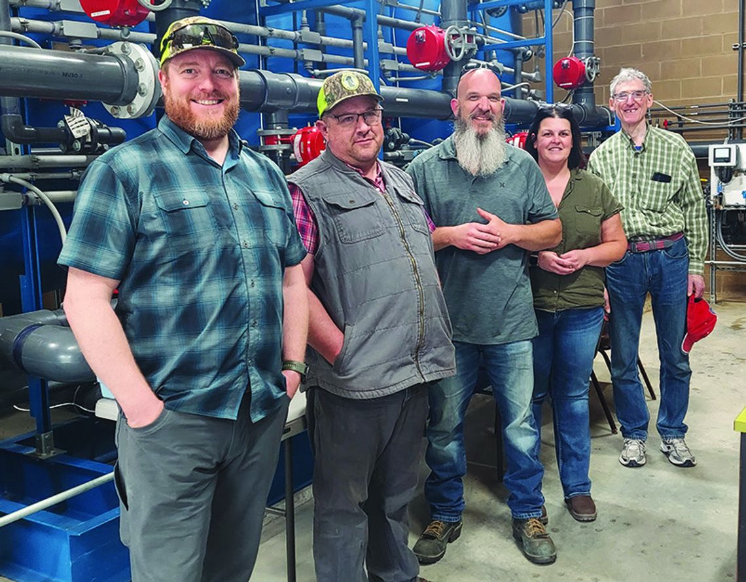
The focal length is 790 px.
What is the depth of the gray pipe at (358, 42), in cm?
401.2
